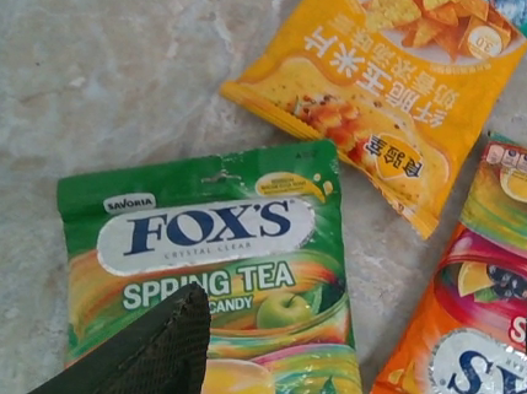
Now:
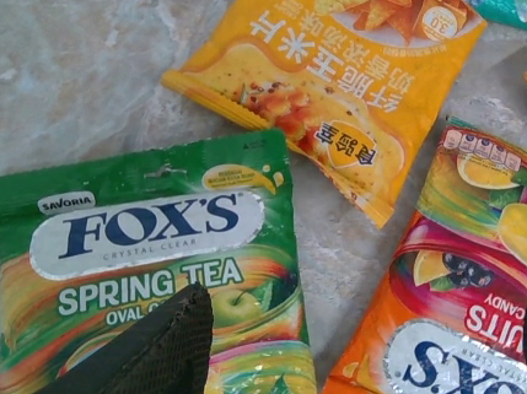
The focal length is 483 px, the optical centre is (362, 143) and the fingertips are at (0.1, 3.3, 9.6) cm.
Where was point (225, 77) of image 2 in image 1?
[279, 89]
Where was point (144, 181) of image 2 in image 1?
[201, 185]
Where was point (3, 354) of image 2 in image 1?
[72, 342]
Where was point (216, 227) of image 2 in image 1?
[270, 232]
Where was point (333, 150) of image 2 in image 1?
[381, 162]
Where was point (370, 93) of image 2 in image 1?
[416, 108]
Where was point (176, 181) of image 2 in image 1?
[231, 186]
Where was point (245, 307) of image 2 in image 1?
[296, 309]
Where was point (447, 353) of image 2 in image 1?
[491, 363]
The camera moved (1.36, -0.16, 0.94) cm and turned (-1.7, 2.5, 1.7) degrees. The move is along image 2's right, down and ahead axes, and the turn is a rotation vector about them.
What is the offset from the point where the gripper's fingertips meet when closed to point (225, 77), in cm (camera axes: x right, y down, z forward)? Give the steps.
Match in image 1: (279, 89)
Lens distortion: small
Corrected for the turn = (279, 89) rotated by (1.7, -2.5, -1.7) degrees = (255, 77)
Disparity in x = 255 - 225 = 30 px
Pixels from centre = 255 - 362 = -107 px
Depth = (focal length * move right - pixels from centre * move ahead) / disparity = (483 * 1.36 - (-107) * 0.94) / 30 = (656.88 - (-100.58)) / 30 = 757.46 / 30 = 25.2 cm
Right of the camera = (x - centre x) * depth / focal length = (225 - 362) * 25.2 / 483 = -7.1 cm
Down from the camera = (y - centre y) * depth / focal length = (77 - 143) * 25.2 / 483 = -3.4 cm
Offset = (right, down, depth) - fingertips = (-7.1, -3.4, 25.2) - (0.1, 3.3, 9.6) = (-7.2, -6.7, 15.6) cm
If I closed now, would that point be between the fingertips? no
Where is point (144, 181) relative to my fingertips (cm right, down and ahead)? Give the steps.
Match in image 1: (201, 185)
Lens distortion: small
Corrected for the turn = (201, 185) rotated by (1.7, -2.5, -1.7) degrees = (179, 176)
Disparity in x = 179 - 144 = 35 px
Pixels from centre = 179 - 362 = -183 px
Depth = (focal length * move right - pixels from centre * move ahead) / disparity = (483 * 1.36 - (-183) * 0.94) / 35 = (656.88 - (-172.02)) / 35 = 828.9 / 35 = 23.7 cm
Right of the camera = (x - centre x) * depth / focal length = (144 - 362) * 23.7 / 483 = -10.7 cm
Down from the camera = (y - centre y) * depth / focal length = (181 - 143) * 23.7 / 483 = 1.9 cm
Offset = (right, down, depth) - fingertips = (-10.7, 1.9, 23.7) - (0.1, 3.3, 9.6) = (-10.8, -1.4, 14.1) cm
If I closed now, would that point be between the fingertips? no
